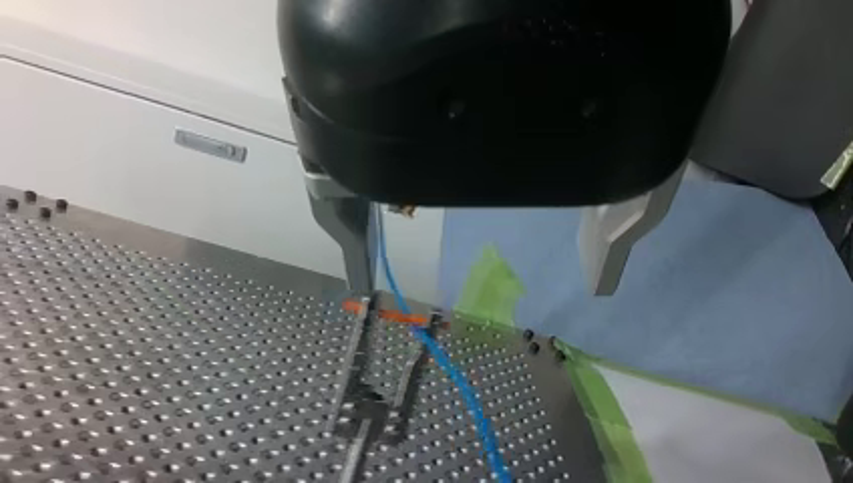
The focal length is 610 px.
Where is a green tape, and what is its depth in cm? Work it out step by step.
Position in the image: (493, 290)
Opposite edges: (483, 319), (506, 263)
Size in pixels = sqrt((506 - 483)^2 + (319 - 263)^2) = 61 px
True size: about 6.9 cm
Depth = focal length * true size / size in pixels = 610 * 6.9 / 61 = 69.0 cm
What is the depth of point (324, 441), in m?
0.408
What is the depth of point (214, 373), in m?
0.441
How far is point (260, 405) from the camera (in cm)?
42.3
